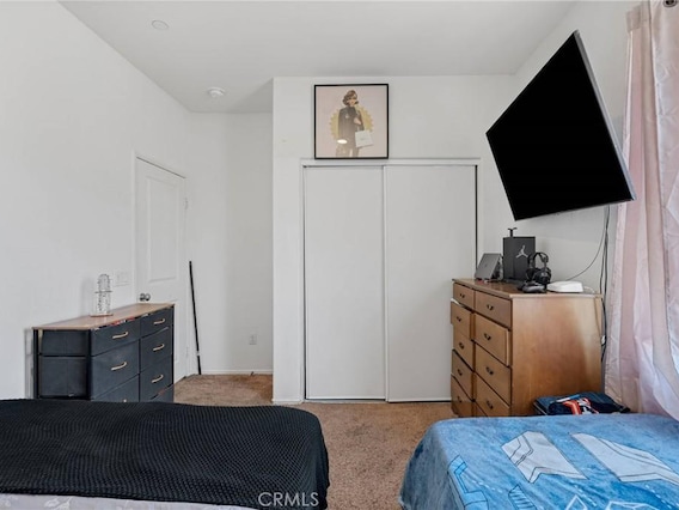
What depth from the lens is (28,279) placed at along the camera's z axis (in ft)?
6.06

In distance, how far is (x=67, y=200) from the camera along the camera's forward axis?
2094 millimetres

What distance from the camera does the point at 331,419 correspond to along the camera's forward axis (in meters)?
2.57

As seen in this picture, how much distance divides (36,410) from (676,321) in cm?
240

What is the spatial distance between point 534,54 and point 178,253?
138 inches

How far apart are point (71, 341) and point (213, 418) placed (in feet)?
3.82

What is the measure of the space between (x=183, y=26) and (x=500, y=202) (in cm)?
264

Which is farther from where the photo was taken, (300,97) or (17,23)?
(300,97)

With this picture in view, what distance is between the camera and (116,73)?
252 cm

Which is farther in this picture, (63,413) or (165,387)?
(165,387)

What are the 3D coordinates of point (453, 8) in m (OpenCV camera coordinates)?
(0.70, -1.50, 2.00)

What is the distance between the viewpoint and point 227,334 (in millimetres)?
3532

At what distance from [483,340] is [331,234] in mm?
1501

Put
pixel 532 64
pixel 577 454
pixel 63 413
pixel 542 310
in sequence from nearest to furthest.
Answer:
1. pixel 577 454
2. pixel 63 413
3. pixel 542 310
4. pixel 532 64

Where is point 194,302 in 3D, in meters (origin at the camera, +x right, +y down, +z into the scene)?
(-1.49, 0.49, 3.52)

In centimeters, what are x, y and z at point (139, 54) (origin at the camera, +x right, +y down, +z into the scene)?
(-147, -148, 254)

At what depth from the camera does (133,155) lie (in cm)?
270

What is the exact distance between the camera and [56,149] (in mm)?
2017

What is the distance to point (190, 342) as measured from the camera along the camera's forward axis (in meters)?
3.49

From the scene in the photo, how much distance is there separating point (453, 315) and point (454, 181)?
114cm

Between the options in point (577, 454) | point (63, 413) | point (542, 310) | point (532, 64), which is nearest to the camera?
point (577, 454)

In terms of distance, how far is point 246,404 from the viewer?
2.81 metres

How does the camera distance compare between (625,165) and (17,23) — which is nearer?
(625,165)
